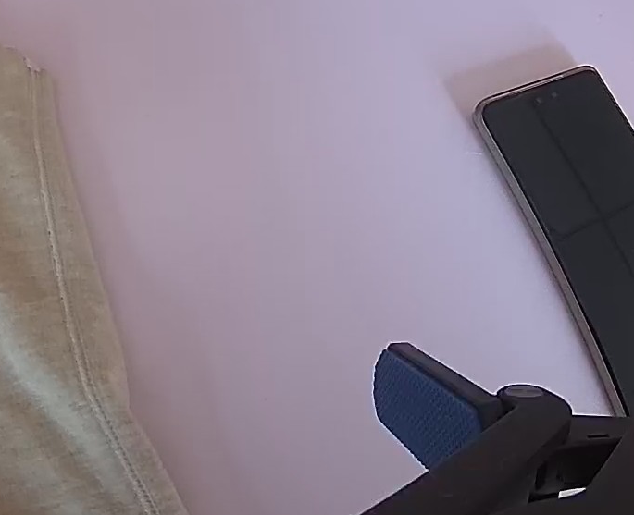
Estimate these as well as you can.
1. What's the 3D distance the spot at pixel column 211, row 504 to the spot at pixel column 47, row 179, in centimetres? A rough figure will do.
13 cm
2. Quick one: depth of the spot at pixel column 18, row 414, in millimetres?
207 mm
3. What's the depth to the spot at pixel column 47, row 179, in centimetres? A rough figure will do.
24 cm
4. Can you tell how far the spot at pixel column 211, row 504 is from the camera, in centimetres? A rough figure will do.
21 cm
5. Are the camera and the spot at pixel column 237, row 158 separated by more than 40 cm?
no
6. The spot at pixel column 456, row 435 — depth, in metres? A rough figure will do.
0.11 m
